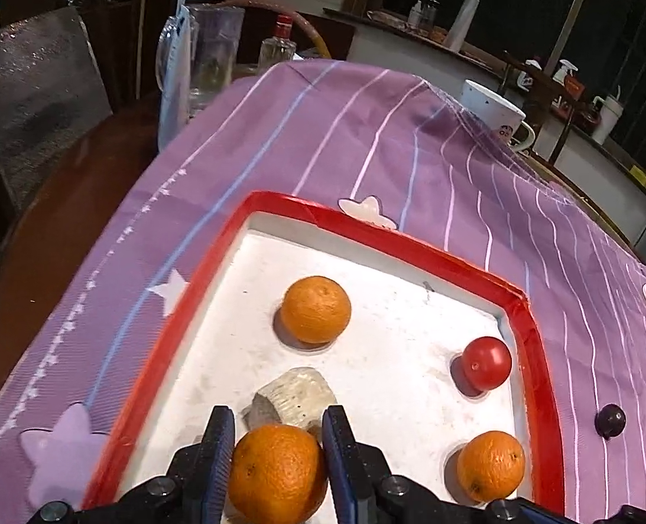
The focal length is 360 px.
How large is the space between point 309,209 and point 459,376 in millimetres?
135

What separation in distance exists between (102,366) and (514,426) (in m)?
0.24

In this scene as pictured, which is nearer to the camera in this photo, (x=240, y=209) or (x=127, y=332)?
(x=127, y=332)

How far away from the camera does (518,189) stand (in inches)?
18.52

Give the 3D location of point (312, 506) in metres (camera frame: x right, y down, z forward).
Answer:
(-0.001, 0.076, 0.095)

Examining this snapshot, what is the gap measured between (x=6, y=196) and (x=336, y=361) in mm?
525

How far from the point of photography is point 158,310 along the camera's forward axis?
17.6 centimetres

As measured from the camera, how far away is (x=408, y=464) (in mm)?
151

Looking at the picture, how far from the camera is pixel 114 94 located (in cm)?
60.0

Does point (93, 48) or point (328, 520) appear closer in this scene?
point (328, 520)

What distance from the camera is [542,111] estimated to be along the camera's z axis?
1.25 meters

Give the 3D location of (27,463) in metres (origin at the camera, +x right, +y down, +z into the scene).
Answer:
(-0.142, 0.092, 0.111)

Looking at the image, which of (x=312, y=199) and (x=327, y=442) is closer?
(x=327, y=442)

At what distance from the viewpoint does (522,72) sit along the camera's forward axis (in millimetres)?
1257

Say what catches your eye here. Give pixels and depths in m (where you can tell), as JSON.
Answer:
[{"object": "purple striped tablecloth", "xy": [428, 161], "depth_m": 0.360}, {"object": "wooden chair", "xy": [3, 43]}, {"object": "red tomato", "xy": [486, 363], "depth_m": 0.181}, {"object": "white mug", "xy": [493, 111], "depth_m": 0.441}, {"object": "orange", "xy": [279, 477], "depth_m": 0.094}, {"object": "clear jug", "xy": [204, 61]}]

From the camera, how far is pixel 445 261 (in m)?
0.23

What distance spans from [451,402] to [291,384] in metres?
0.10

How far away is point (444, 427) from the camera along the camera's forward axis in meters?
0.17
